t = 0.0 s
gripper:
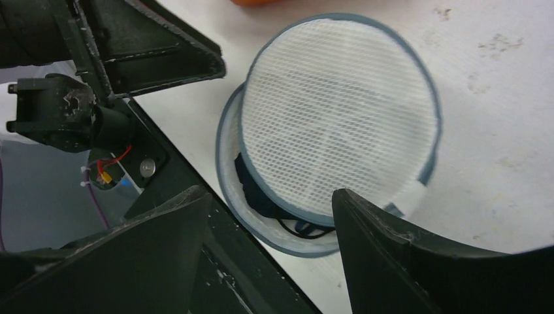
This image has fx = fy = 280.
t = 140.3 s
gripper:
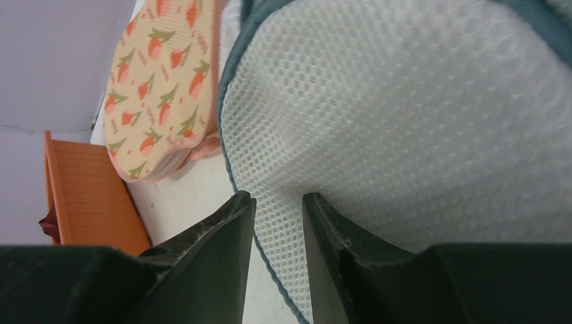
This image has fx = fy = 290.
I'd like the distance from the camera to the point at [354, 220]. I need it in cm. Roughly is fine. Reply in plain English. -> 12cm or so.
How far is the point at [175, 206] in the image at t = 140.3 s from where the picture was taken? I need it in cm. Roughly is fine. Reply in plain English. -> The depth is 35cm.
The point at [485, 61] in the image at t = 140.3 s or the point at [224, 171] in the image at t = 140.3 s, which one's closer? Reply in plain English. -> It looks like the point at [485, 61] in the image at t = 140.3 s is nearer.
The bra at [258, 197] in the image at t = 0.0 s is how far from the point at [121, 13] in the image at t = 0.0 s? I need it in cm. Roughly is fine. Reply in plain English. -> Straight line: 17cm.
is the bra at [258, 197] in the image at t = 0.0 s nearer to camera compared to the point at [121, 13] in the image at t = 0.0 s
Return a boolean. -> false
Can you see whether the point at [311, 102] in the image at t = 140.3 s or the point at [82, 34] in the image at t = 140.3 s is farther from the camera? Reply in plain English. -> The point at [82, 34] in the image at t = 140.3 s is further away.
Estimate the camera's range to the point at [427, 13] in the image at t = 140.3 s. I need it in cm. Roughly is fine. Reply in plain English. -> Around 9cm.
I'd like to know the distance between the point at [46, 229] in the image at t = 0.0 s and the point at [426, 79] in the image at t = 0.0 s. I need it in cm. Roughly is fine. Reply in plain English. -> That's roughly 63cm.
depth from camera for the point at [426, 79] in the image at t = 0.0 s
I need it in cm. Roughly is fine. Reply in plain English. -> Roughly 20cm.
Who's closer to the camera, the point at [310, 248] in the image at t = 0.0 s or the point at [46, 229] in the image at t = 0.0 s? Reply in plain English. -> The point at [310, 248] in the image at t = 0.0 s.
